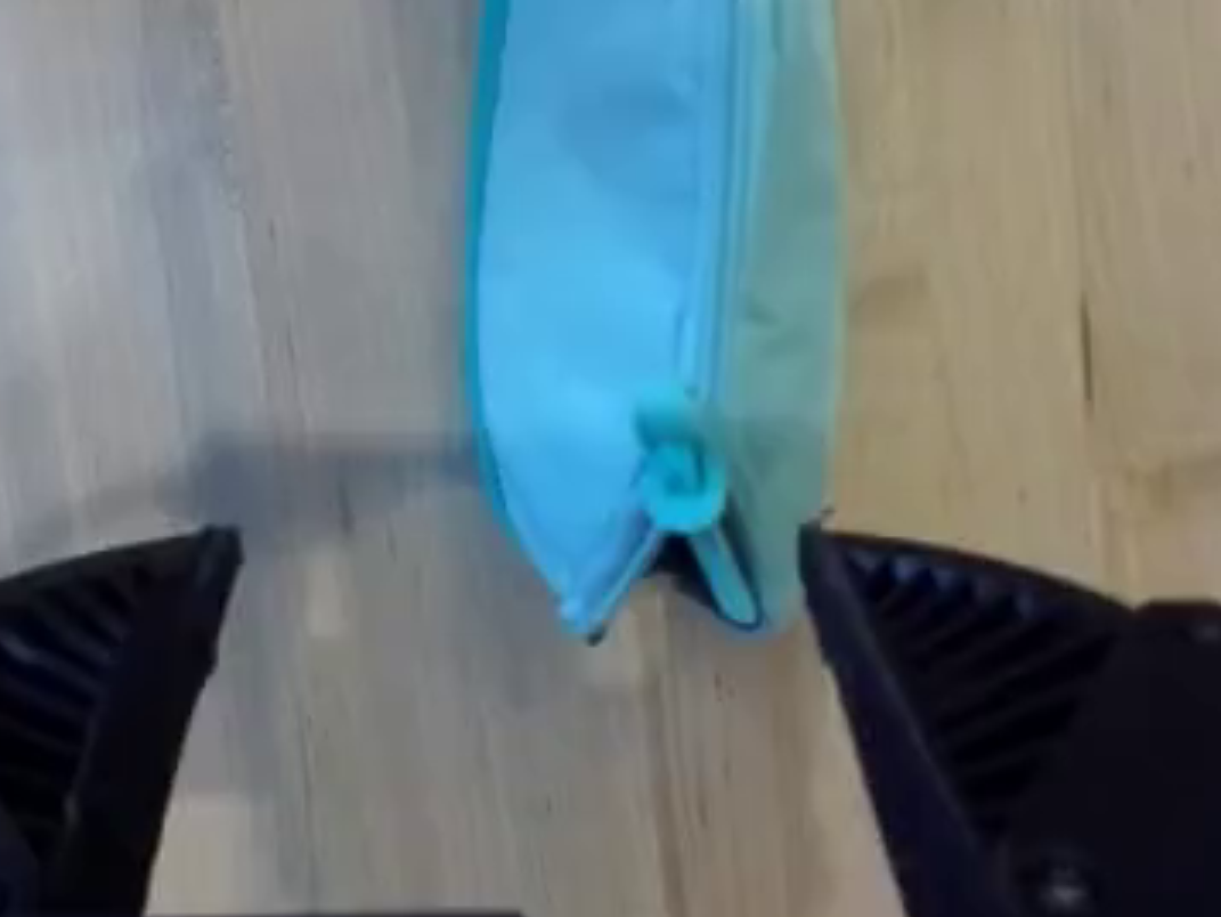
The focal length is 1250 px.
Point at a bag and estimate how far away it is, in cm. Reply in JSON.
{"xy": [648, 162], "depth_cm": 25.9}
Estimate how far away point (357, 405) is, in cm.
33.7
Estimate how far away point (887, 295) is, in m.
0.345
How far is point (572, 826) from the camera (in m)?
0.349
